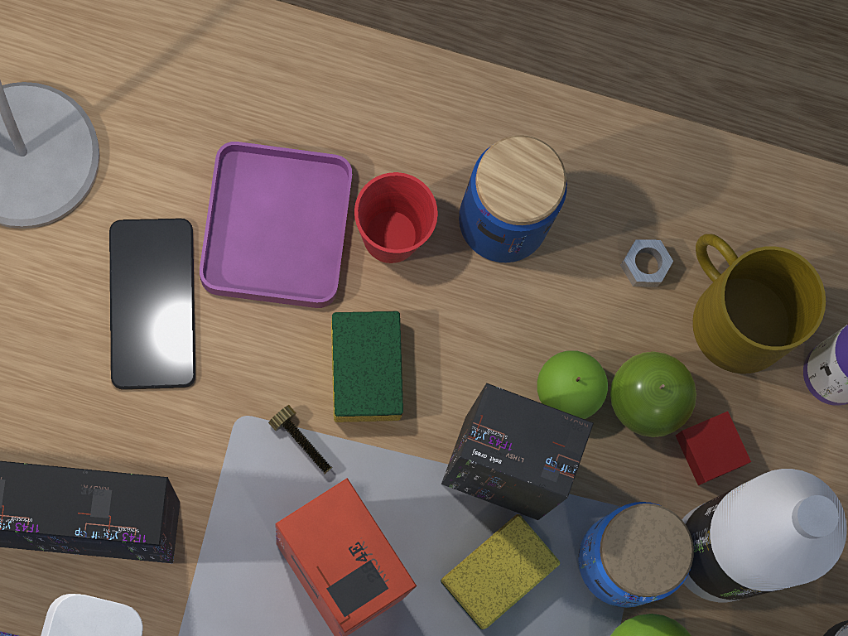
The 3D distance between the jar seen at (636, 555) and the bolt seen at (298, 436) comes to 1 ft.
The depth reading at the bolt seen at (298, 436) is 5 ft.
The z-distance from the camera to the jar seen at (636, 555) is 5 ft.
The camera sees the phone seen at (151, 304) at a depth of 5 ft.
